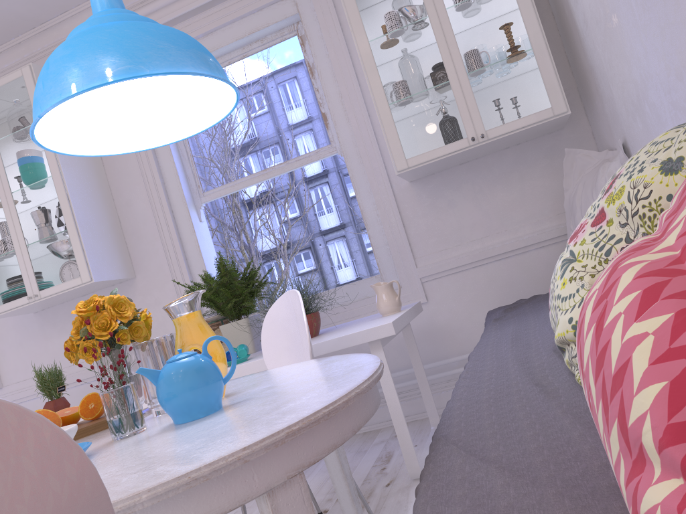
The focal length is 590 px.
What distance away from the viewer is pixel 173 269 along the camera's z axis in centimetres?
362

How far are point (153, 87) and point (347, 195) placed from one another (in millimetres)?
4938

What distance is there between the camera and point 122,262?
3.62 meters

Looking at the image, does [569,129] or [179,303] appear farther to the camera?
[569,129]

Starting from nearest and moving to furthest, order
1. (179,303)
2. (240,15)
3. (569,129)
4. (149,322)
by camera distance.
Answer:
1. (179,303)
2. (149,322)
3. (569,129)
4. (240,15)

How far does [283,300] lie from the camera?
212 cm

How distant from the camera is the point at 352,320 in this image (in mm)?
3035

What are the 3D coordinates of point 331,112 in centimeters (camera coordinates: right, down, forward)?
(-7, -82, 336)

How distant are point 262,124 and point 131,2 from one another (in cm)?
111

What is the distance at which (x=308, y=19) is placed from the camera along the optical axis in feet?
11.1

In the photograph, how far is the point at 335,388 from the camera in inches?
42.1

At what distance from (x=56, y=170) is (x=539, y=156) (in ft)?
8.67

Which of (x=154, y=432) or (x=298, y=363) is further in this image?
(x=298, y=363)

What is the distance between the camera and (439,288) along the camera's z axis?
319cm

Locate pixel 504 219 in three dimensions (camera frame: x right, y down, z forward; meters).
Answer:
(0.84, -0.19, 3.09)

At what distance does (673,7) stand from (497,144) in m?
1.41

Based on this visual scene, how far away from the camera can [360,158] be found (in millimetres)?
3323

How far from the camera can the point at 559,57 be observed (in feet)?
9.81

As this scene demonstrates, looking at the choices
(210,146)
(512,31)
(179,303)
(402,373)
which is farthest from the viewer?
(210,146)

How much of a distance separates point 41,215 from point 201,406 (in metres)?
2.67

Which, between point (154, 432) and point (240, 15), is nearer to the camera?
point (154, 432)

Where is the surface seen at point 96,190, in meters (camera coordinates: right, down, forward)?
(-1.49, -0.40, 3.59)

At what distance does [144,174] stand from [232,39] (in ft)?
3.19
